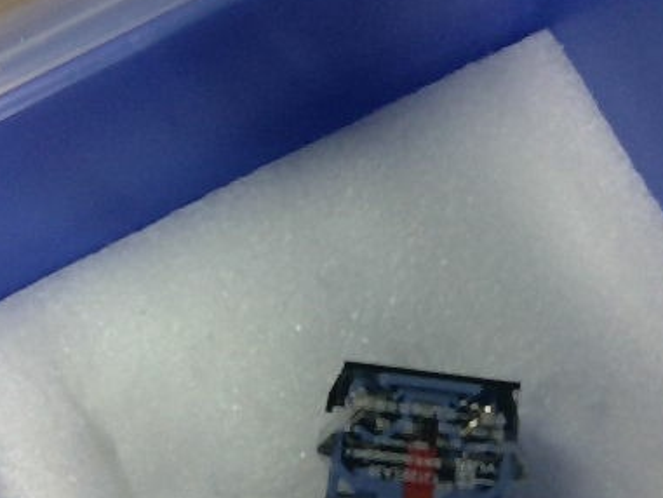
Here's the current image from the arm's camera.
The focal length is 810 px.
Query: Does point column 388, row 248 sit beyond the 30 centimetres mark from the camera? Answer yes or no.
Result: no
